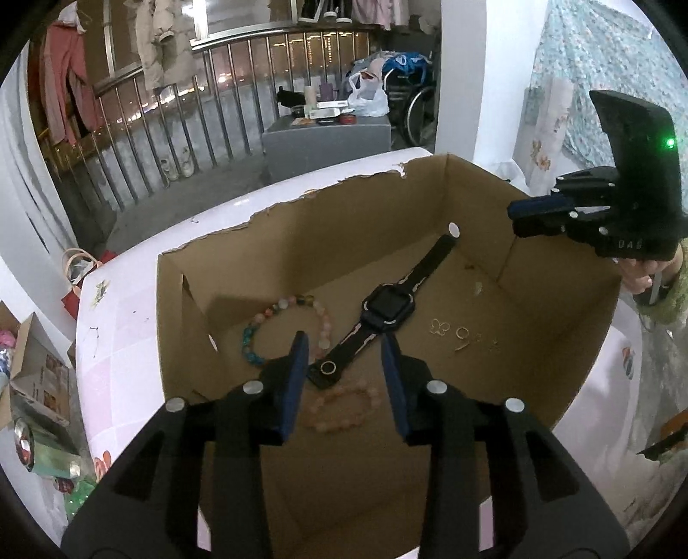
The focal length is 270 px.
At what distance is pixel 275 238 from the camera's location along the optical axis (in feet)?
0.688

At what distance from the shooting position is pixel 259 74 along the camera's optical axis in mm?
1485

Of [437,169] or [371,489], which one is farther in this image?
[437,169]

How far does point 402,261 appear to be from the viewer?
0.292 m

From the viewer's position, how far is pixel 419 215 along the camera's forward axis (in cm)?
28.2

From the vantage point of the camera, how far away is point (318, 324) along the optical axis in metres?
0.244

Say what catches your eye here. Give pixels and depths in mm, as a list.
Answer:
- balcony railing [180,142]: 1516 mm
- cardboard box [537,344]: 209 mm

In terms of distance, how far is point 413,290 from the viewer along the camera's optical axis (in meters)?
0.259

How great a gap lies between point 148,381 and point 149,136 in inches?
78.89

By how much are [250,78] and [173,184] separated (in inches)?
39.51

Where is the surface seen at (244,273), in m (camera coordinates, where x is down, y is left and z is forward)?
(-0.002, 0.086, 0.214)

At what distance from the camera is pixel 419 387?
7.7cm

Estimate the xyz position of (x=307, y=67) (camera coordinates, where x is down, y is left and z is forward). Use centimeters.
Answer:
(-165.3, 30.8, 160.5)

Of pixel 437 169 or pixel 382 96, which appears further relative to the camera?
pixel 382 96

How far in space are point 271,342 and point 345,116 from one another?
104.1cm

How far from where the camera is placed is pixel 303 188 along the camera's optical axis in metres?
0.423

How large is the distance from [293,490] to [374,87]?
1.370 metres

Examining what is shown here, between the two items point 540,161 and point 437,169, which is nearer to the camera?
point 437,169
